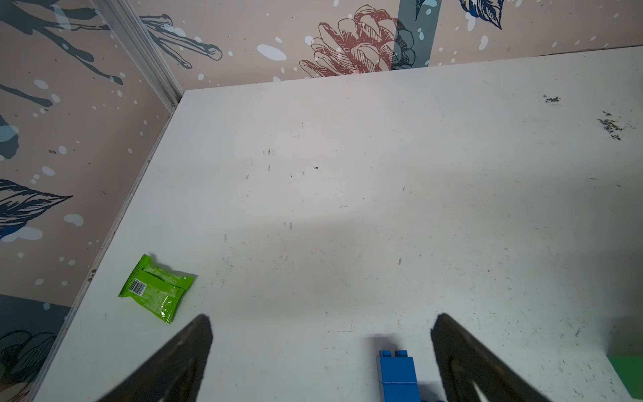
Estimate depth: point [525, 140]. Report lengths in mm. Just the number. 381
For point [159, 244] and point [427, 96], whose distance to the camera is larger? point [427, 96]
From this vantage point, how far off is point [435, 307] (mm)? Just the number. 265
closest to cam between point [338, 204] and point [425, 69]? point [338, 204]
